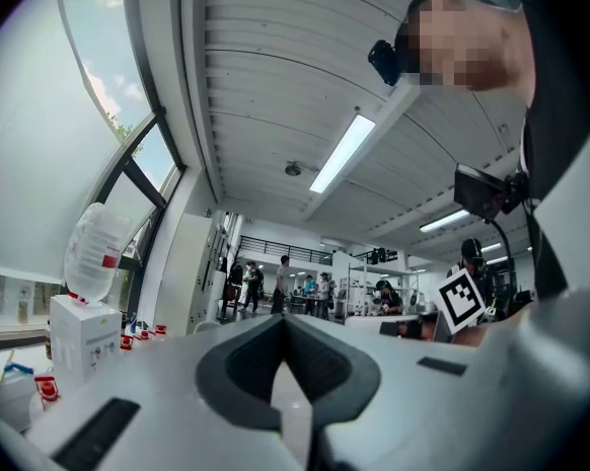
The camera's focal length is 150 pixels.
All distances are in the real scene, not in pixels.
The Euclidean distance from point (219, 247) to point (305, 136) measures 2.01 metres.
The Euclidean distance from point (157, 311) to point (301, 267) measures 3.55 metres.
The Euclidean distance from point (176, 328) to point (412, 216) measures 4.17 metres.
